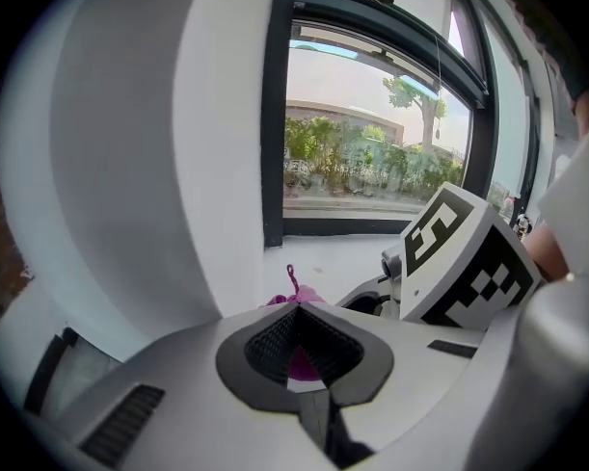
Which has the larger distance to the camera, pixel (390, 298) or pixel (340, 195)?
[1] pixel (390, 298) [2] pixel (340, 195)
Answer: [2] pixel (340, 195)
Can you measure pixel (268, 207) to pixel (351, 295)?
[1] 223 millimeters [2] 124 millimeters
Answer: [1] 223 millimeters
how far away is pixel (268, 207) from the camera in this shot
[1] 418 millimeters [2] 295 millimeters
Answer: [2] 295 millimeters
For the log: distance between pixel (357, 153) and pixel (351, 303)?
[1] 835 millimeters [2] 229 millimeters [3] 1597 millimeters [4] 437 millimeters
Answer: [4] 437 millimeters
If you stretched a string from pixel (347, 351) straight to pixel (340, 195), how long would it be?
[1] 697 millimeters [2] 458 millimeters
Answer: [2] 458 millimeters
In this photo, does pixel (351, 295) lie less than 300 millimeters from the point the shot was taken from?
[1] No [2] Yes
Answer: [2] Yes
